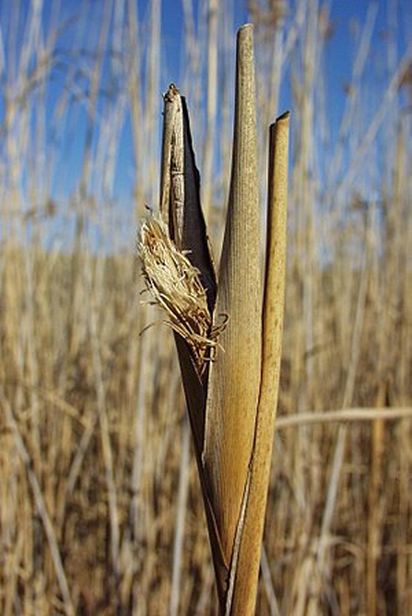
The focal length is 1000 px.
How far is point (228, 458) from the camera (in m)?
0.143
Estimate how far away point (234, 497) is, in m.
0.142
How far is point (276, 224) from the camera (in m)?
0.142
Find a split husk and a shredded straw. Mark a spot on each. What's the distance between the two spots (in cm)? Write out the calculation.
Split husk: pixel (225, 326), depth ≈ 14.4 cm
Shredded straw: pixel (177, 290), depth ≈ 14.8 cm
Difference across the image ≈ 0.9 cm
Depth difference = 14.8 - 14.4 = 0.4 cm
Total distance = √(difference across the image² + depth difference²) = √(0.9² + 0.4²) = 1.0 cm
